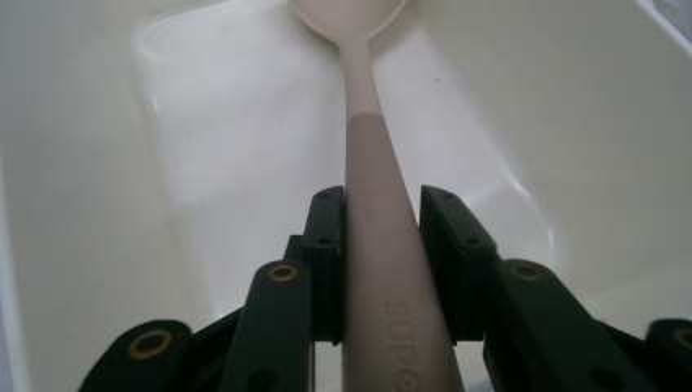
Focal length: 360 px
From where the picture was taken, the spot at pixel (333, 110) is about 21.2 cm away.
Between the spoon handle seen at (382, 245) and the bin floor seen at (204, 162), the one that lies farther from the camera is the bin floor.
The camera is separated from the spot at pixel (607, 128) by 14.5 cm.
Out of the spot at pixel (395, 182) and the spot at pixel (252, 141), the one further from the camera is the spot at pixel (252, 141).
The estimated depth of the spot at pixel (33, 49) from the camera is 12.2 cm.
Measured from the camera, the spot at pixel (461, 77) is 21.7 cm away.
